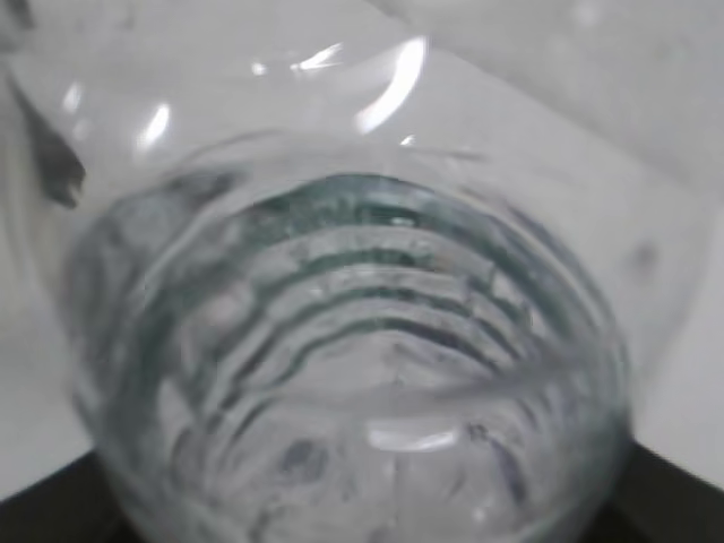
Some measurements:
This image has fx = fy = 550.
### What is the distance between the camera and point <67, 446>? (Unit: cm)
23.2 centimeters.

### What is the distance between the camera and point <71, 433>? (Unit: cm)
23.4 centimeters.

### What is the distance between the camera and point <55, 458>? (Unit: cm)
22.7 centimeters.

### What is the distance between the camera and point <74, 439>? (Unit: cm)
23.3 centimeters.

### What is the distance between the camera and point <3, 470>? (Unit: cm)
22.1 centimeters.

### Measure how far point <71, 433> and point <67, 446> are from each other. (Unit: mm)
5 millimeters.

